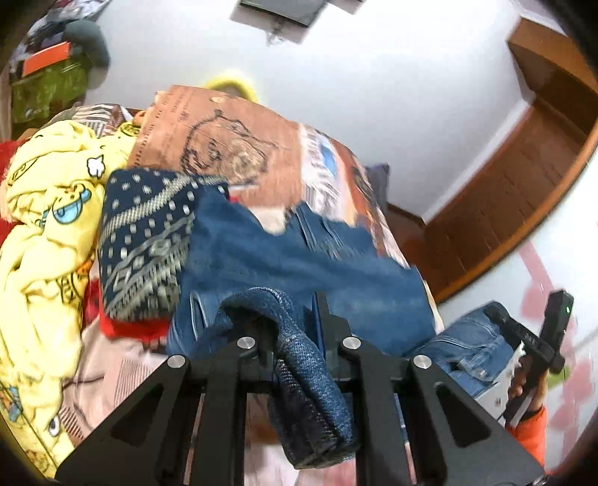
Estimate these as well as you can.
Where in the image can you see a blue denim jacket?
(x=299, y=269)
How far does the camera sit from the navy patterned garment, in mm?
207mm
